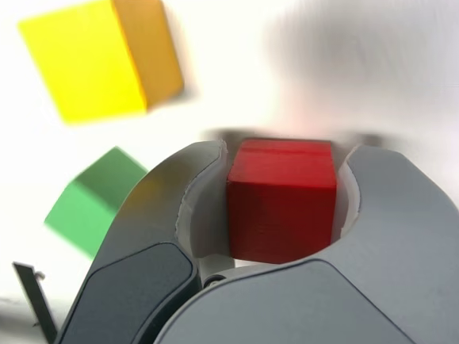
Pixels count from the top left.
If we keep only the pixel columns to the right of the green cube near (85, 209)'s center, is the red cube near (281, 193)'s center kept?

Yes.

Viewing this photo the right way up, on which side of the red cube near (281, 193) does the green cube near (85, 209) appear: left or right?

Left.

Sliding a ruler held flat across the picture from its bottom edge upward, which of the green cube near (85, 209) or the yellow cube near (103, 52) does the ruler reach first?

The green cube.

